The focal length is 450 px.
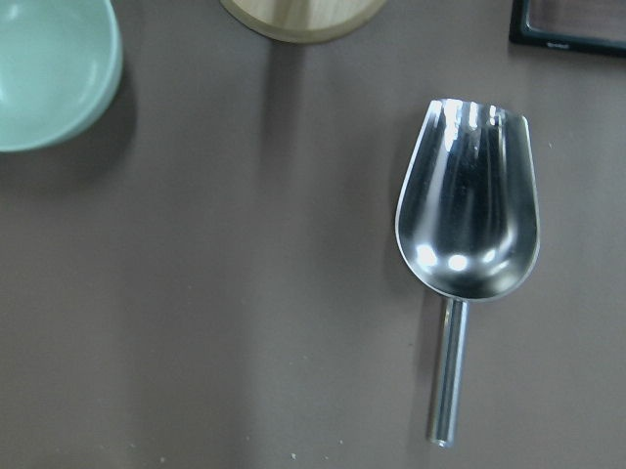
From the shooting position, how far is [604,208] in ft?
1.116

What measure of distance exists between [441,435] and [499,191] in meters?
0.165

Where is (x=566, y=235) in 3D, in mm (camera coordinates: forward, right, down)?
(340, 190, 2)

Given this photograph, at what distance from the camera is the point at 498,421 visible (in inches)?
13.47

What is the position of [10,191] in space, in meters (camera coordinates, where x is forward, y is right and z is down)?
(0.326, -0.220, -0.030)

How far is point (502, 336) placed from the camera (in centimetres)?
34.0

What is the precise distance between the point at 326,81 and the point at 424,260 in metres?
0.148

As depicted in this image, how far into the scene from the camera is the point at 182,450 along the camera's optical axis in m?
0.335

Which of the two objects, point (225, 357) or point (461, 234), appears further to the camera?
point (225, 357)

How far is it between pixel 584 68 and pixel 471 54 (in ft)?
0.283

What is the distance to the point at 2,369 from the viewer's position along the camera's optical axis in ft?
1.080

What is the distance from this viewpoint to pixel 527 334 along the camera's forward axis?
1.119 feet

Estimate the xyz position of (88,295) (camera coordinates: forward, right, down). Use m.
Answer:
(0.330, -0.165, 0.046)

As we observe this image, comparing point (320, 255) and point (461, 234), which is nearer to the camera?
point (461, 234)

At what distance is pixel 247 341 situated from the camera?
1.097ft

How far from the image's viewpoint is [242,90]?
32.9cm

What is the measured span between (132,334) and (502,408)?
0.925 ft

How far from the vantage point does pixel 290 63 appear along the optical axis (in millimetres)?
330

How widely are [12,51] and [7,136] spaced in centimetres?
7.1

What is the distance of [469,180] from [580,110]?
0.108m
